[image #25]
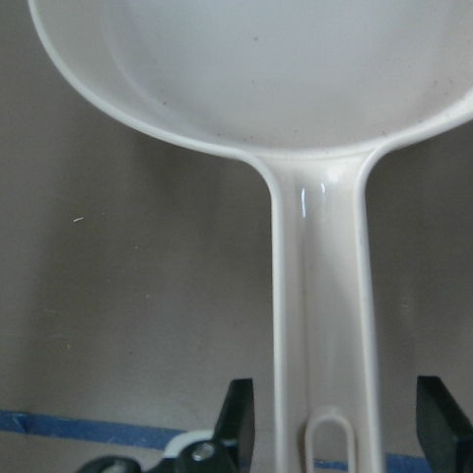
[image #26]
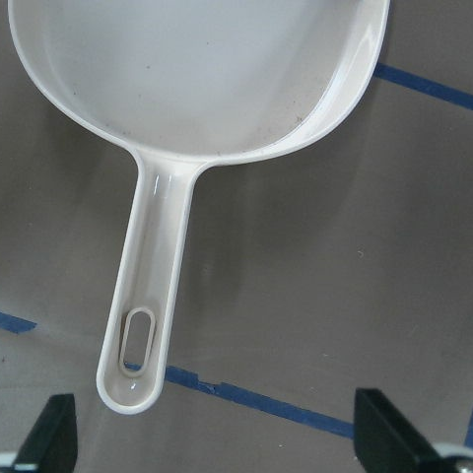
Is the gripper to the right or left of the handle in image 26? right
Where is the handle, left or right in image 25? right
